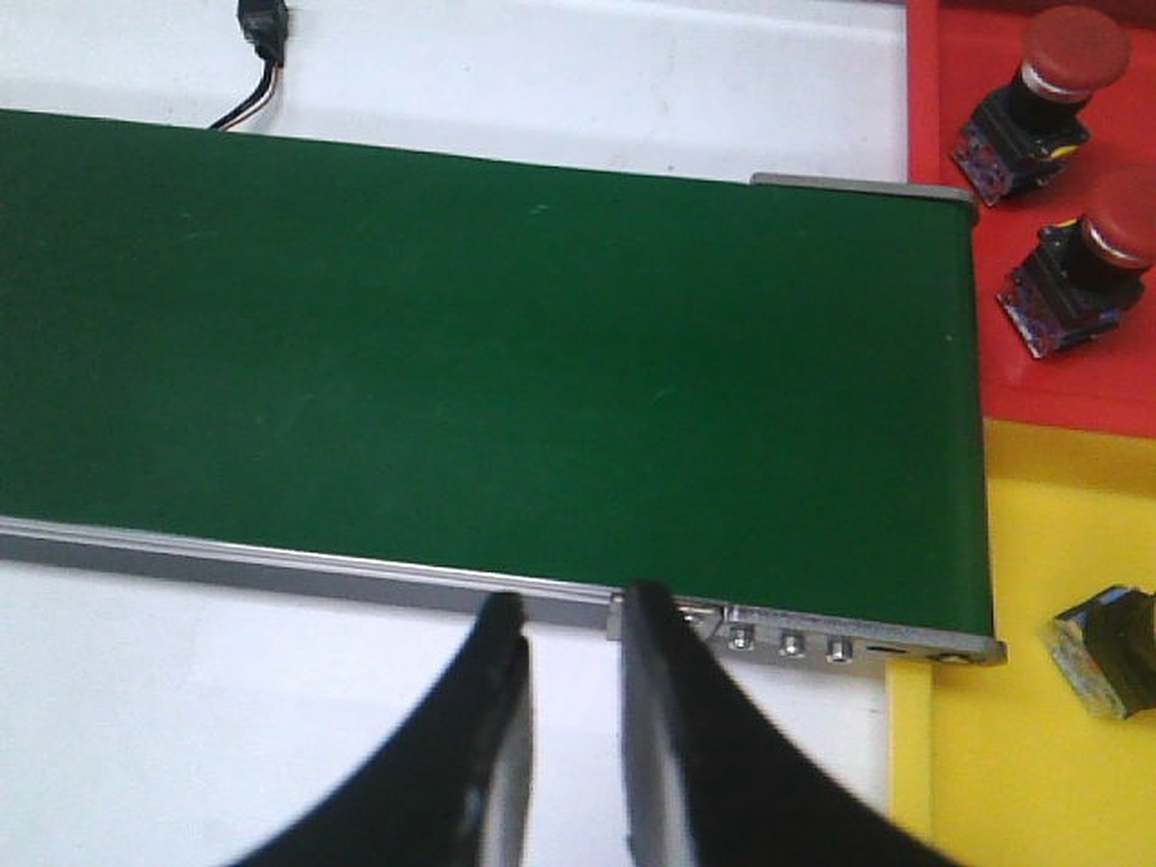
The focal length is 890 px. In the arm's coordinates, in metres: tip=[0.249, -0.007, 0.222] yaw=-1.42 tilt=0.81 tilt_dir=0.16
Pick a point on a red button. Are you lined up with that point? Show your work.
Red button: at (1077, 49)
Going straight down, the gripper lands at: (603, 776)
Error right in the picture ≈ 0.182 m
Error up in the picture ≈ 0.239 m
Picture right, in the arm's axes = (cos(yaw), sin(yaw)) = (cos(-1.42), sin(-1.42)) = (0.150, -0.989)
Picture up, in the arm's axes = (-sin(yaw), cos(yaw)) = (0.989, 0.150)
Move = error right × picture right + error up × picture up = 0.182 × (0.150, -0.989) + 0.239 × (0.989, 0.150) = (0.264, -0.144) m
Goal = tip + move = (0.249, -0.007) + (0.264, -0.144) = (0.513, -0.151) m
Distance to move = √(0.264² + (-0.144)²) = 0.301 m
Lined up (within 0.02 m)? 0.301 ≥ 0.02, so no
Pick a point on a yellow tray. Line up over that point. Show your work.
Yellow tray: at (1008, 777)
Going straight down, the gripper lands at: (603, 776)
Error right in the picture ≈ 0.136 m
Error up in the picture ≈ -0.002 m
Picture right, in the arm's axes = (cos(yaw), sin(yaw)) = (cos(-1.42), sin(-1.42)) = (0.150, -0.989)
Picture up, in the arm's axes = (-sin(yaw), cos(yaw)) = (0.989, 0.150)
Move = error right × picture right + error up × picture up = 0.136 × (0.150, -0.989) + (-0.002) × (0.989, 0.150) = (0.018, -0.135) m
Goal = tip + move = (0.249, -0.007) + (0.018, -0.135) = (0.267, -0.142) m
Distance to move = √(0.018² + (-0.135)²) = 0.136 m
Lined up to begin with (within 0.02 m)? 0.136 ≥ 0.02, so no
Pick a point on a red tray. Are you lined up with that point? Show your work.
Red tray: at (1097, 387)
Going straight down, the gripper lands at: (603, 776)
Error right in the picture ≈ 0.200 m
Error up in the picture ≈ 0.140 m
Picture right, in the arm's axes = (cos(yaw), sin(yaw)) = (cos(-1.42), sin(-1.42)) = (0.150, -0.989)
Picture up, in the arm's axes = (-sin(yaw), cos(yaw)) = (0.989, 0.150)
Move = error right × picture right + error up × picture up = 0.200 × (0.150, -0.989) + 0.140 × (0.989, 0.150) = (0.168, -0.177) m
Goal = tip + move = (0.249, -0.007) + (0.168, -0.177) = (0.417, -0.184) m
Distance to move = √(0.168² + (-0.177)²) = 0.244 m
Lined up (within 0.02 m)? 0.244 ≥ 0.02, so no
